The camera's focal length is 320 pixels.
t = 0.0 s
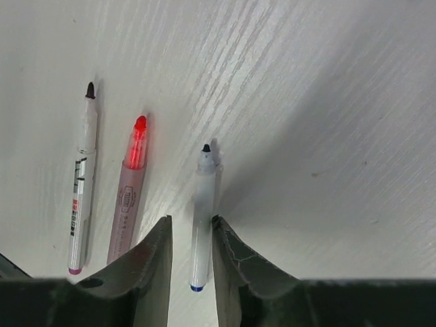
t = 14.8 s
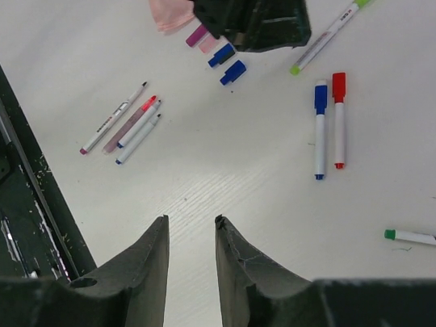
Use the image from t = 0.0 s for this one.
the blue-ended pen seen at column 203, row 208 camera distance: 15 centimeters.
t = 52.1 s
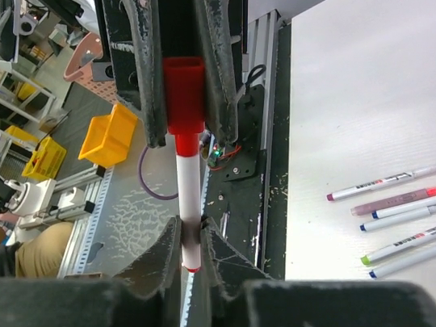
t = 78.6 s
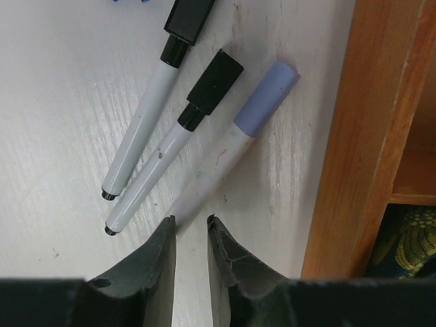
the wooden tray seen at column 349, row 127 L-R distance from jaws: 6 centimeters right.
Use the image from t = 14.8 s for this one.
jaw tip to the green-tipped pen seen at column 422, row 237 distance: 26 centimeters.
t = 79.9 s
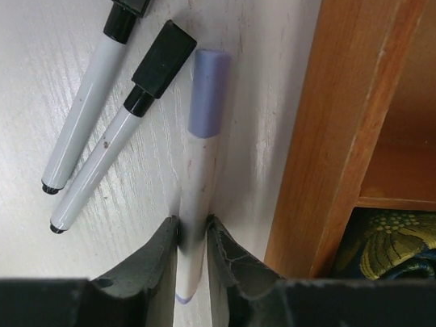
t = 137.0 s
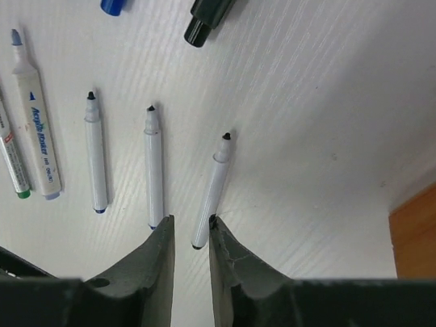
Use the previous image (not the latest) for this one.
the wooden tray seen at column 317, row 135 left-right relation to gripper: Right.
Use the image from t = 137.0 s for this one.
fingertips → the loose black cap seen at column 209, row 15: 9 centimeters.
